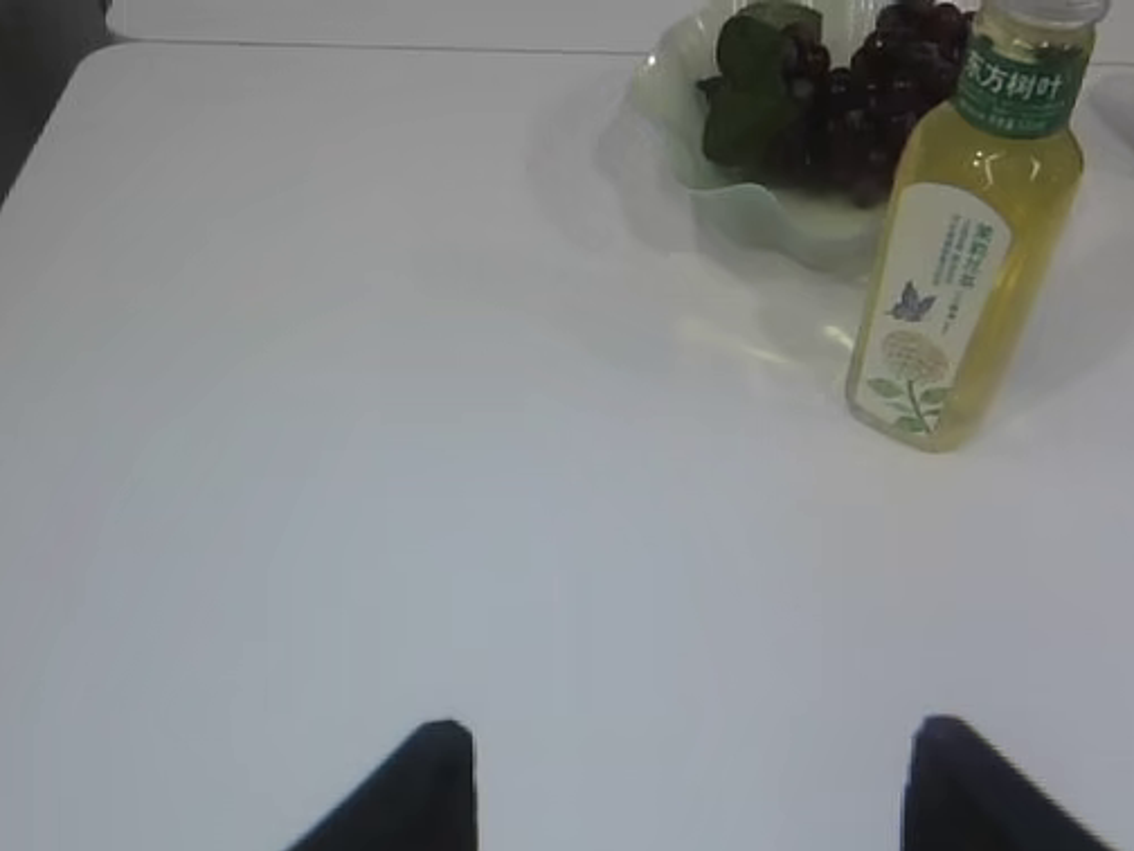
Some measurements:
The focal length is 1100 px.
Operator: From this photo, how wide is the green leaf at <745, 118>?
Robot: 1.8 inches.
